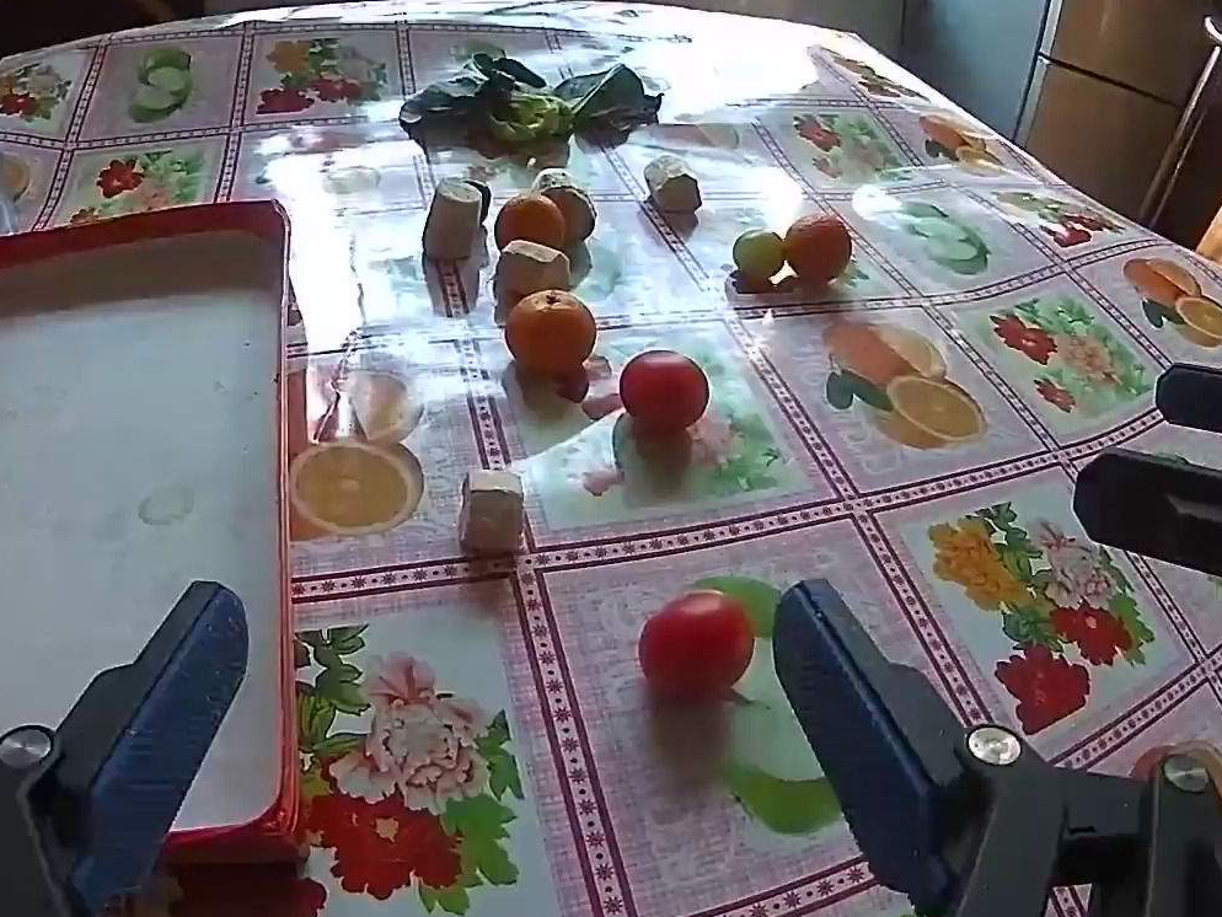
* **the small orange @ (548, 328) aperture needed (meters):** 0.035
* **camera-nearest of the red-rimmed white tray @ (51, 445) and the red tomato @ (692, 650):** red tomato
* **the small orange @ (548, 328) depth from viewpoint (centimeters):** 29.1
